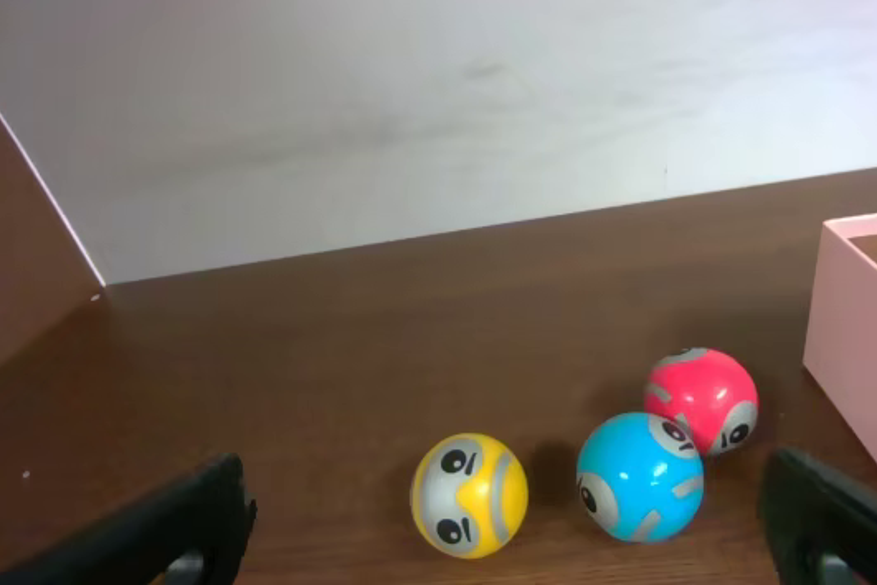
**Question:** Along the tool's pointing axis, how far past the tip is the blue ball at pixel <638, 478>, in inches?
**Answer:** 4.0 inches

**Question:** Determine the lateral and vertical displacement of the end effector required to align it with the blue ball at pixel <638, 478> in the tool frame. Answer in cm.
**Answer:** Right: 5.6 centimetres, then down: 10.4 centimetres

